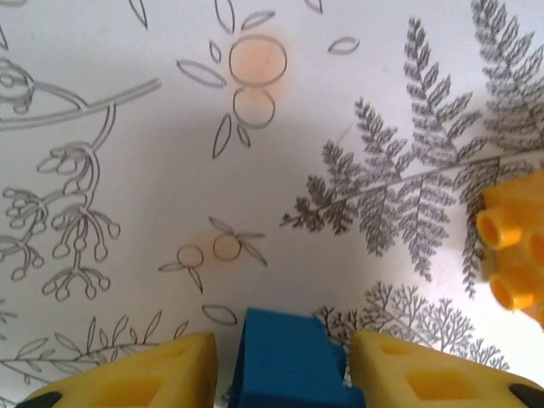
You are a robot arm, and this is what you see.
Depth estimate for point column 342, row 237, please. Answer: About 3.6 inches.
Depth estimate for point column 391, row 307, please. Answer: About 3.8 inches.
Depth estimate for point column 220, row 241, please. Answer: About 3.6 inches.
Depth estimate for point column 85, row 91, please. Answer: About 3.3 inches.
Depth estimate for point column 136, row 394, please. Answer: About 2.8 inches.
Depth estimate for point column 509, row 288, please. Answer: About 3.3 inches.
